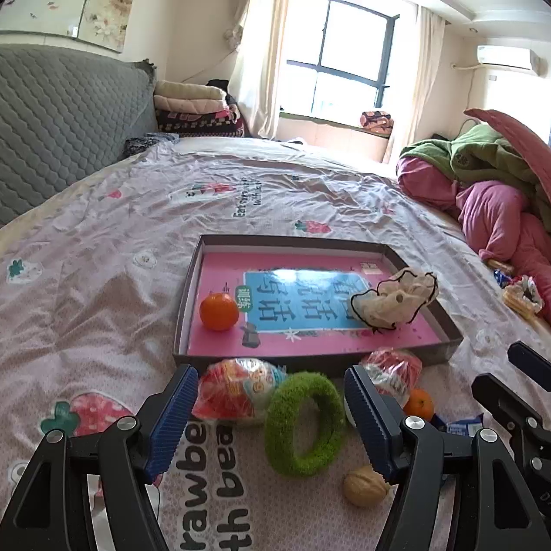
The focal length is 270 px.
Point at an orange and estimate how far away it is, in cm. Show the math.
Location: (218, 307)
Edges: (199, 312), (238, 312)
Size in the image = 238 - 199 = 39 px
True size ≈ 3.9 cm
Distance from the camera = focal length × true size / size in the image = 270 × 3.9 / 39 = 27.0 cm
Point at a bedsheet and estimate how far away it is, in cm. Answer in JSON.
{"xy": [51, 329], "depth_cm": 23.1}
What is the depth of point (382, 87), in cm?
255.9
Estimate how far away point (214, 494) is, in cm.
14.7
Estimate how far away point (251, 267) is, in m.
0.37
